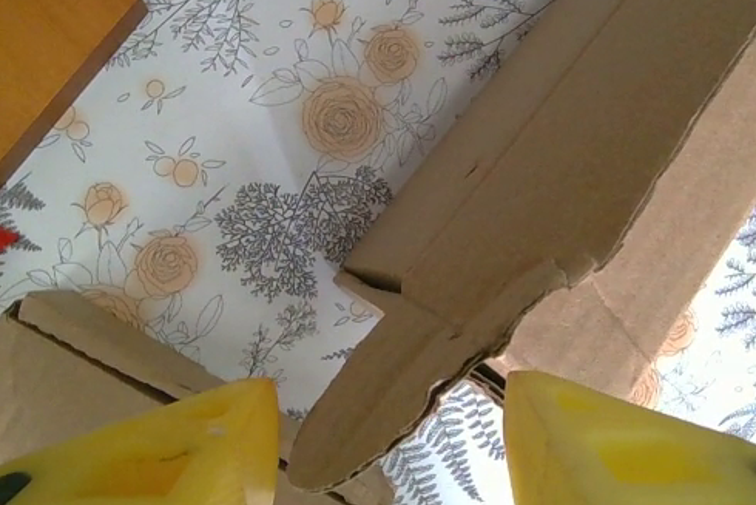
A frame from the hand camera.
**Question:** Which is in closer range of the fingertips, the brown cardboard box at <59, 369> or the wooden board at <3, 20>? Answer in a sentence.
**Answer:** The brown cardboard box is closer.

